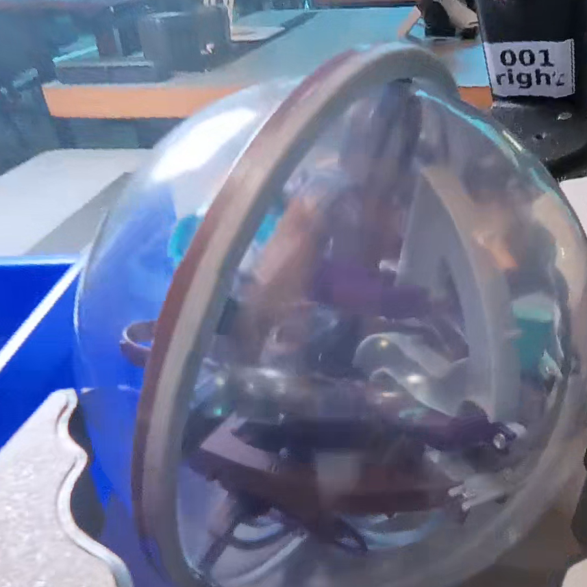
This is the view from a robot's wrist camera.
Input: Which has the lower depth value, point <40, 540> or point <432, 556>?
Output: point <40, 540>
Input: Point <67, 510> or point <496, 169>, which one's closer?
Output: point <67, 510>
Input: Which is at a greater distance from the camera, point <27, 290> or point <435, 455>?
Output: point <27, 290>
